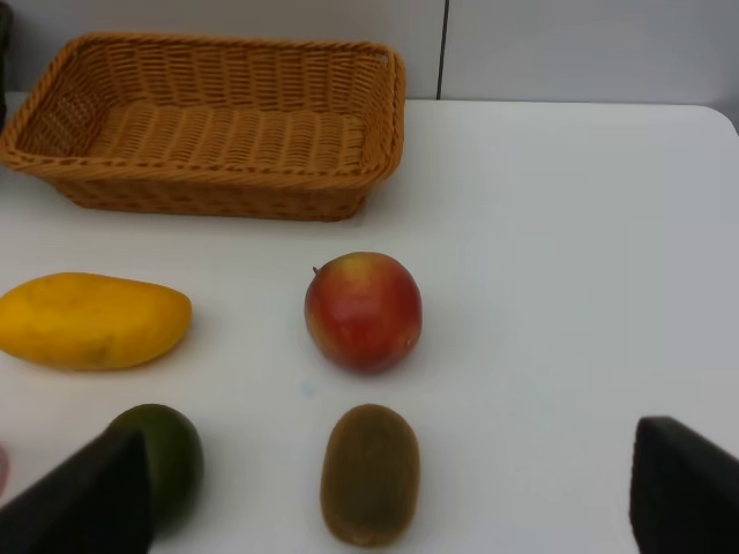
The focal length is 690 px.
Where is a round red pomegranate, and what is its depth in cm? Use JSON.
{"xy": [364, 313], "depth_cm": 41.3}
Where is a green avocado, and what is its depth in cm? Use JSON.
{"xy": [162, 462], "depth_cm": 36.7}
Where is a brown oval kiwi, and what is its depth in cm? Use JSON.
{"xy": [370, 473], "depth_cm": 36.8}
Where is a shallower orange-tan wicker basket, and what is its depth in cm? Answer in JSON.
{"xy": [221, 192], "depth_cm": 52.3}
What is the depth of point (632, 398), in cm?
44.7
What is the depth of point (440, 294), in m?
0.51
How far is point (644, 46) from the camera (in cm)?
64.1
